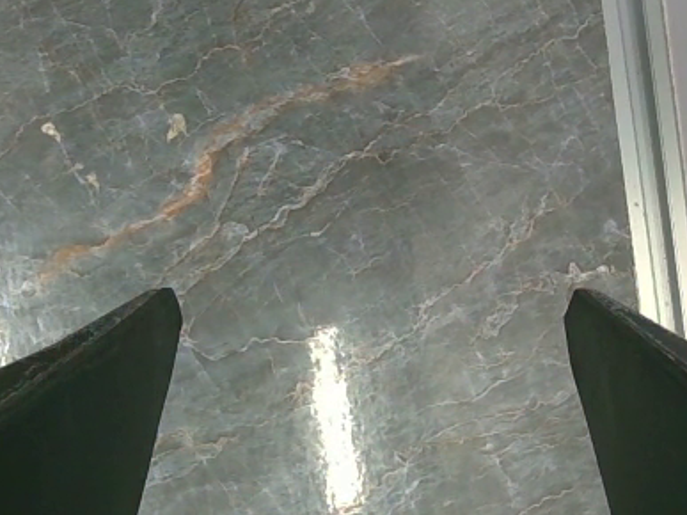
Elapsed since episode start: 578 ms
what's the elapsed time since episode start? 578 ms
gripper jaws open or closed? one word Open
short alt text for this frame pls Veined grey marble-look surface with glare
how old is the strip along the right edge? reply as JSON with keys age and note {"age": null, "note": "can't tell age from a photo"}
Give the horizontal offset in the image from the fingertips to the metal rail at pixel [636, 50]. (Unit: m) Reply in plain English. Estimate: 0.118m to the right.
